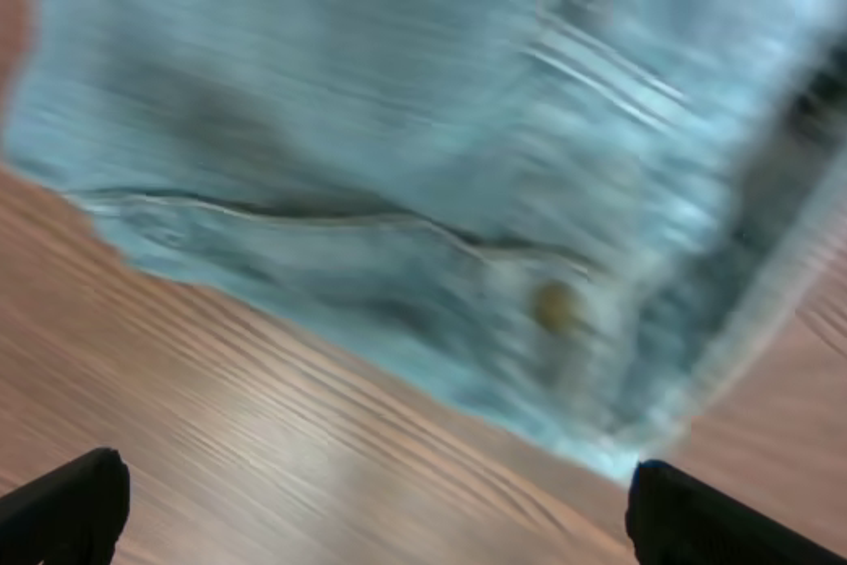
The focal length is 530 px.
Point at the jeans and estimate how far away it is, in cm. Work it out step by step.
Position in the image: (427, 194)
Opposite edges: (107, 240), (838, 240)
Apparent span = 838 − 107 = 731 px
Real span ≈ 29.6 cm
Depth = focal length × real span / apparent span = 530 × 29.6 / 731 = 21.5 cm
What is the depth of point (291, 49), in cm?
20.0
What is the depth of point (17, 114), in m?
0.221
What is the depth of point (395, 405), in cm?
24.2
